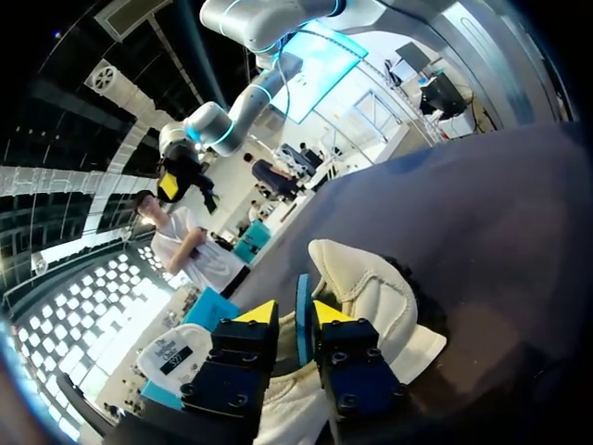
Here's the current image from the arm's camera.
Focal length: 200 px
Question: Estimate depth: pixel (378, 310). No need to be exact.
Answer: 10 centimetres from the camera.

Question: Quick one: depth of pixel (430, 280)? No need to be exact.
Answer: 15 centimetres or so.

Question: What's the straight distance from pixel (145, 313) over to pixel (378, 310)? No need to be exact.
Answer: Close to 771 centimetres.

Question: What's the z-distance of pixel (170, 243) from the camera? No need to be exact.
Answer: That's 112 centimetres.

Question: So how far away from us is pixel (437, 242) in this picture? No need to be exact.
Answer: About 17 centimetres from the camera.

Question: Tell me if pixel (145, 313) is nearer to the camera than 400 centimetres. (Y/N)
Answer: N

